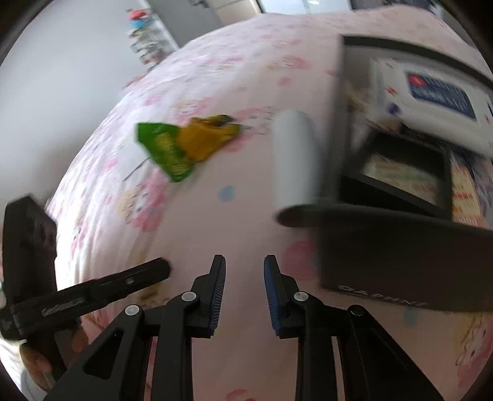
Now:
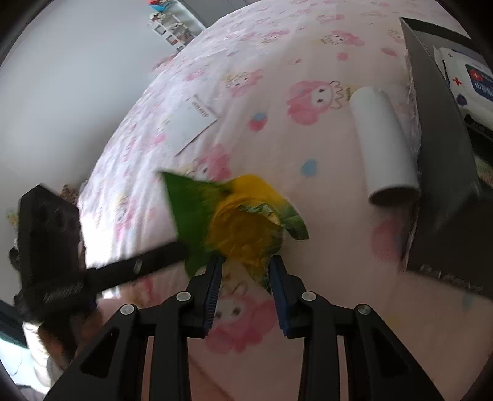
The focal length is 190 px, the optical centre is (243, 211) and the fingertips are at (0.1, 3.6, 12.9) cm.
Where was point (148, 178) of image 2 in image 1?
[100, 200]
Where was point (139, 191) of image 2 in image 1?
[91, 212]
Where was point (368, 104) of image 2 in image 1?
[287, 128]
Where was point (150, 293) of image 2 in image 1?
[102, 317]
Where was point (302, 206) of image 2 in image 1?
[216, 229]
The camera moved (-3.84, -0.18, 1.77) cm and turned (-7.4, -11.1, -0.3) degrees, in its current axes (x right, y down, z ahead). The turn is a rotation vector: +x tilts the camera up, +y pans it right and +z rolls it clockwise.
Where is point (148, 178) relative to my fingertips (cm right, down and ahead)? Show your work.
In image 1: (100, 200)
Lens distortion: too large to triangulate
Depth by eye ~ 29.1 cm
Right of the camera ~ -16.2 cm
Down from the camera ~ -5.6 cm
Offset = (right, down, depth) - fingertips = (-16.2, -5.6, 29.1) - (0.1, 3.6, 12.9) = (-16.3, -9.2, 16.2) cm
Between the fingers? no
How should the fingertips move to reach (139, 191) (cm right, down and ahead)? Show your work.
In image 1: (91, 212)
Lens distortion: too large to triangulate
Depth by eye ~ 29.1 cm
Right of the camera ~ -18.0 cm
Down from the camera ~ -3.3 cm
Offset = (right, down, depth) - fingertips = (-18.0, -3.3, 29.1) - (0.1, 3.6, 12.9) = (-18.1, -6.9, 16.2) cm
Between the fingers? no
